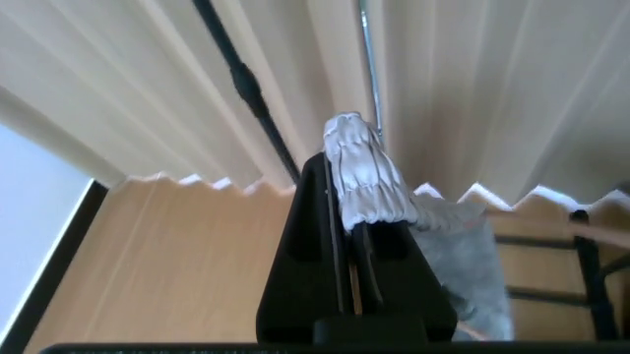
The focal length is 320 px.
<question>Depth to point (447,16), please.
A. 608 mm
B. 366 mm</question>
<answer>A</answer>
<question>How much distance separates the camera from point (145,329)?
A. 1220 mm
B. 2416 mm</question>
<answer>A</answer>
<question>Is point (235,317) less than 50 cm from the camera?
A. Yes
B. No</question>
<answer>B</answer>
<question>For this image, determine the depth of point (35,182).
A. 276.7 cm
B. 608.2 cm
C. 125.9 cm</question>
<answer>C</answer>
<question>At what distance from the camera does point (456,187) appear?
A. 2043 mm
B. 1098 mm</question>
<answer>B</answer>
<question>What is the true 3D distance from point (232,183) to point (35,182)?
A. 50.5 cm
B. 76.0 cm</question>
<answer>B</answer>
